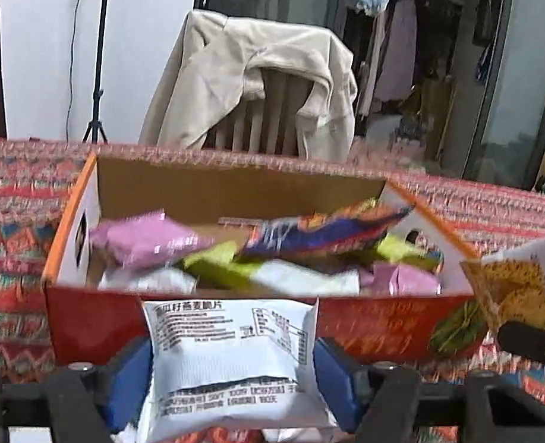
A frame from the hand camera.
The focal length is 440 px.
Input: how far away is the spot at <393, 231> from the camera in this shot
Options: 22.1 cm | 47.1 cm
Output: 47.1 cm
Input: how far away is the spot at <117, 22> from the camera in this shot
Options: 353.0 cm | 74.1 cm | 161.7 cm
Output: 161.7 cm
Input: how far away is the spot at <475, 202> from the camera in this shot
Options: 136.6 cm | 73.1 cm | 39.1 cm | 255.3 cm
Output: 73.1 cm
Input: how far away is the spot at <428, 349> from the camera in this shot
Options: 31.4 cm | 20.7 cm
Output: 31.4 cm
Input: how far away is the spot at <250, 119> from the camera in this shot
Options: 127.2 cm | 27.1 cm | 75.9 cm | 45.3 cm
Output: 127.2 cm
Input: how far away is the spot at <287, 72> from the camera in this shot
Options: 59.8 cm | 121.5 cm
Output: 121.5 cm
